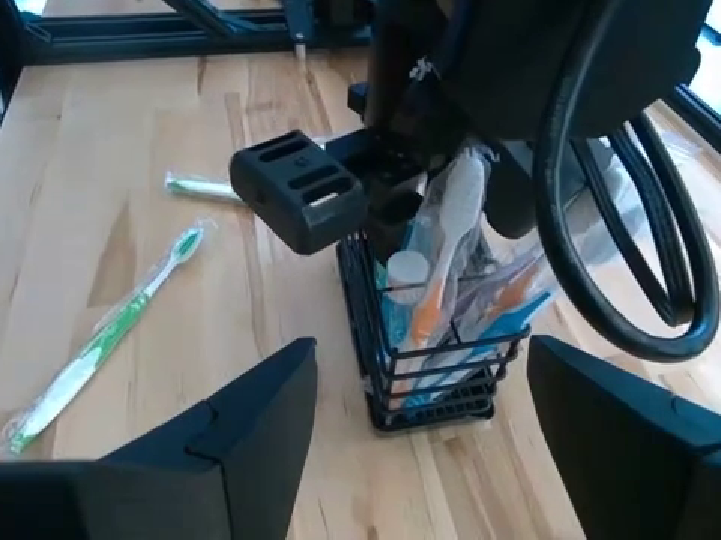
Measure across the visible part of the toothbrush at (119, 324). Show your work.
True size ≈ 18.8 cm
Endpoints: (9, 451), (203, 229)
Size in pixels = √((203 - 9)² + (451 - 229)²) = 295 px
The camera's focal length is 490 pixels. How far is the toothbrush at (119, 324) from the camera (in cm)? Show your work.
Distance = focal length · true size / size in pixels = 490 · 18.8 / 295 = 31.2 cm
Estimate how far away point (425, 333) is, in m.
0.239
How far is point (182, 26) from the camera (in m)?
0.574
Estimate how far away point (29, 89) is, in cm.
50.7
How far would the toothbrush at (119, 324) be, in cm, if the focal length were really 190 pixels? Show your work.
Distance = focal length · true size / size in pixels = 190 · 18.8 / 295 = 12.1 cm
